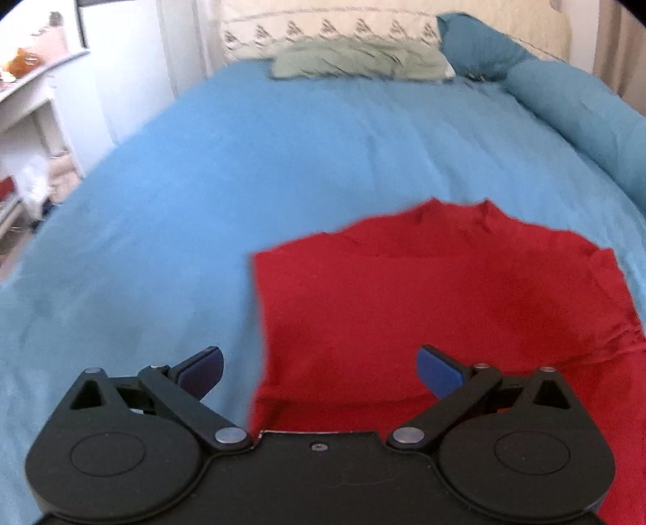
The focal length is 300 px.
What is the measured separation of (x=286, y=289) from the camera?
0.830ft

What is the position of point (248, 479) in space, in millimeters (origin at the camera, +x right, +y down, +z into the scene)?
(-15, 38, 47)

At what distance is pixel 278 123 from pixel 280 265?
40.2 cm

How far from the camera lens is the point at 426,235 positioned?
29.8 centimetres

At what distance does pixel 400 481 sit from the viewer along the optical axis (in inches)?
1.83

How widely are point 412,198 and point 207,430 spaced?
1.162 feet

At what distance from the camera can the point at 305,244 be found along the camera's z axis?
0.953 feet

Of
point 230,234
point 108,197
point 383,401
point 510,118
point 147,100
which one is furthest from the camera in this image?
point 147,100

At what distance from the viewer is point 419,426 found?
63 mm

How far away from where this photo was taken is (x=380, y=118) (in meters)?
0.552

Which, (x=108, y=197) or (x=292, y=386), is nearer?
(x=292, y=386)

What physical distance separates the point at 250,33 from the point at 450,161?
47.39 inches

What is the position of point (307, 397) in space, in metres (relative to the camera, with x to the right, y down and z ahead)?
(-0.011, 0.081, 0.195)

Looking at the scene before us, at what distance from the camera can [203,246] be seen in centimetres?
30.5

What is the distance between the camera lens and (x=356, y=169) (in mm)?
406

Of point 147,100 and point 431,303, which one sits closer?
point 431,303

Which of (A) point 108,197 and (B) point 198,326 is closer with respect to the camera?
(B) point 198,326

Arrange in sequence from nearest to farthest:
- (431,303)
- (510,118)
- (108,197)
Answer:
(431,303), (108,197), (510,118)

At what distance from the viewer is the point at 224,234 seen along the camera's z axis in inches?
12.47

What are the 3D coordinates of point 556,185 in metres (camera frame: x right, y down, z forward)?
(0.410, -0.166, 0.386)

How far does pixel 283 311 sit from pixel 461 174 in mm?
345

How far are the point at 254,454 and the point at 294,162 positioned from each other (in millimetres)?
426

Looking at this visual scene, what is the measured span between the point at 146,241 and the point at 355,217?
9.90 inches
